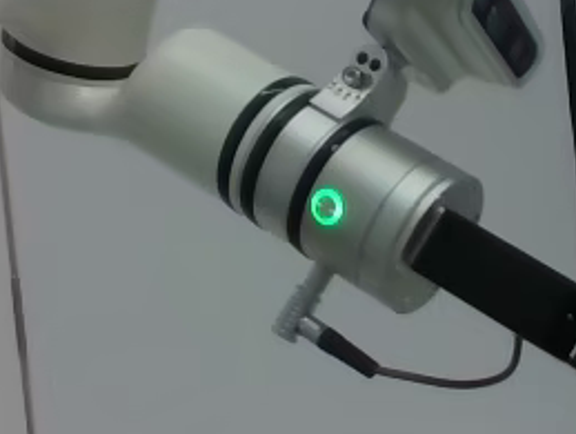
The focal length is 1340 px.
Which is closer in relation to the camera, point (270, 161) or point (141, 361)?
point (270, 161)

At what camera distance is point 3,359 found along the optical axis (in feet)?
2.743

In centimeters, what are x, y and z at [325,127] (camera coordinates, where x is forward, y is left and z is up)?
(50.1, -1.4, 3.3)

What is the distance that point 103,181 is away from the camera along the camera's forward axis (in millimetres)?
857

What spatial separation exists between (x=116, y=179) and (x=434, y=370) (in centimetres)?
26.1

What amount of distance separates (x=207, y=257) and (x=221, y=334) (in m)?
0.052

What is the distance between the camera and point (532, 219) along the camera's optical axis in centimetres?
97.2

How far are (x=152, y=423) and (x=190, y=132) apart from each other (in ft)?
1.267

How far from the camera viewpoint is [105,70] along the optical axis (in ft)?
1.750

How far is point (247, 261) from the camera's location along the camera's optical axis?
89.2cm

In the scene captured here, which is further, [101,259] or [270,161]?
[101,259]

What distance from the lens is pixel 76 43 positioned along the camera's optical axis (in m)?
0.522

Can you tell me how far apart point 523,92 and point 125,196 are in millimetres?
304

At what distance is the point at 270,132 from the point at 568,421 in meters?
0.553

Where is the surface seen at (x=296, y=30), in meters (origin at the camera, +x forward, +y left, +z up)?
(0.904, -0.006, 0.125)

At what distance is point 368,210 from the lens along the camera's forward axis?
484mm

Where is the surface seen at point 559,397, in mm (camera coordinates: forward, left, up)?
(980, -200, -133)

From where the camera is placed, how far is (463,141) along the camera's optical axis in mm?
951

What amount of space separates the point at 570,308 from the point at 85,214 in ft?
1.496

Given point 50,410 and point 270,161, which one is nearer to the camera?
point 270,161

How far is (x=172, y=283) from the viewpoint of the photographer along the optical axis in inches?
34.39
